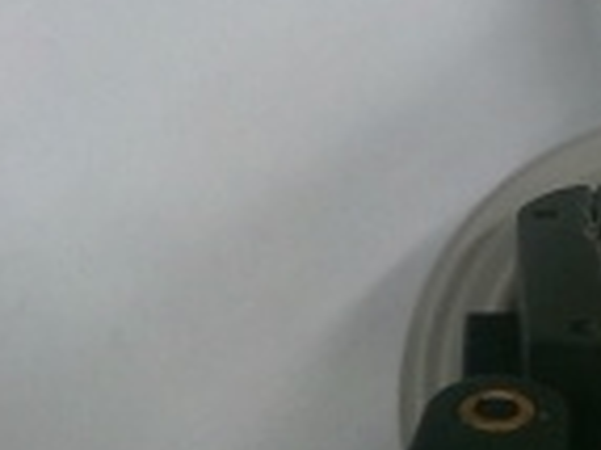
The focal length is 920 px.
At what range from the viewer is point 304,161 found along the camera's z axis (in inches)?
6.28

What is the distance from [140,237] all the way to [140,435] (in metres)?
0.034

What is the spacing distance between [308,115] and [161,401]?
2.08 inches

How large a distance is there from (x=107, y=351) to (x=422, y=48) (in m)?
0.073

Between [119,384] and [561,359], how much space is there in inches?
3.84

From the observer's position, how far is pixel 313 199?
0.156 m

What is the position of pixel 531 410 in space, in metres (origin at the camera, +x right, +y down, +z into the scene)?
(0.018, 0.014, 0.069)

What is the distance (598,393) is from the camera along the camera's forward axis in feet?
0.240

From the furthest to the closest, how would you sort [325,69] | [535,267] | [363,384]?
[325,69] → [363,384] → [535,267]

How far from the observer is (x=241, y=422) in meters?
0.147

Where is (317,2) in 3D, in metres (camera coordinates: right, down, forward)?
(0.004, -0.041, 0.171)

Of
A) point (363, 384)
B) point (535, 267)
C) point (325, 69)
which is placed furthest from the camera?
point (325, 69)

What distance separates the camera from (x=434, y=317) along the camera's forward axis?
0.129 meters

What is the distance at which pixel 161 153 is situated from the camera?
17.1 cm

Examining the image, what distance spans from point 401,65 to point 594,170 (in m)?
0.063

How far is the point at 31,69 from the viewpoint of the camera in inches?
7.41

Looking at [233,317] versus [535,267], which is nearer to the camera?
[535,267]

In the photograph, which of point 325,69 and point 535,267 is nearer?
point 535,267

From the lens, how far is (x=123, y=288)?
0.163 m

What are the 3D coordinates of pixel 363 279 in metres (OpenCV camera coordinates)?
(0.010, 0.009, 0.148)

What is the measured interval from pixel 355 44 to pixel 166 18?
0.039m

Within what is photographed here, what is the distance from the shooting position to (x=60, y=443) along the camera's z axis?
157 mm
